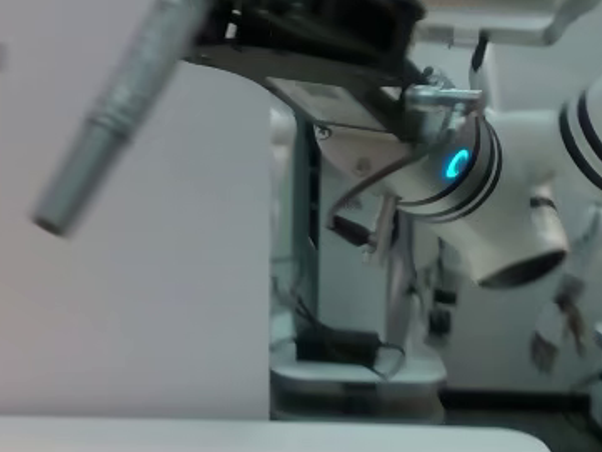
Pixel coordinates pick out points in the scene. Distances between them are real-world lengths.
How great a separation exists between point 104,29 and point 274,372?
1795 millimetres

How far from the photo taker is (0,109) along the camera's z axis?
0.731 meters

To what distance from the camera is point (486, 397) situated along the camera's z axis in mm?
2926

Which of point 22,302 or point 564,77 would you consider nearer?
point 22,302

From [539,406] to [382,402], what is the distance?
0.647 meters

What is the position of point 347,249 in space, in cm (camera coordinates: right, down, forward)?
(11.8, 5.9, 258.2)

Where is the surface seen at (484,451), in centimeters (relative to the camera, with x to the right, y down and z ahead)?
(12.6, 15.5, 70.8)

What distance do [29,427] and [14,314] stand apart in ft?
0.278

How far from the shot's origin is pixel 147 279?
75.2 centimetres

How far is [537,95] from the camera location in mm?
2838

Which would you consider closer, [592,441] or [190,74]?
[190,74]

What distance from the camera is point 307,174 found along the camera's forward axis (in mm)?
2605

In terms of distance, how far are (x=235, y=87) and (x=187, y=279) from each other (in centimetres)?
14.7

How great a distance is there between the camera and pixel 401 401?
241.8cm

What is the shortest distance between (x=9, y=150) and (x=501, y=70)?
7.386 ft

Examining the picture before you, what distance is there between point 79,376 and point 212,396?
102mm

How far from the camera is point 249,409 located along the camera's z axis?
768mm

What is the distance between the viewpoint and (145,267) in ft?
2.462

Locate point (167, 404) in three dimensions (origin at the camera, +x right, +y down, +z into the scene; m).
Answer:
(-0.101, 0.135, 0.765)

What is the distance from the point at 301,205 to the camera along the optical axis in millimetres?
2637
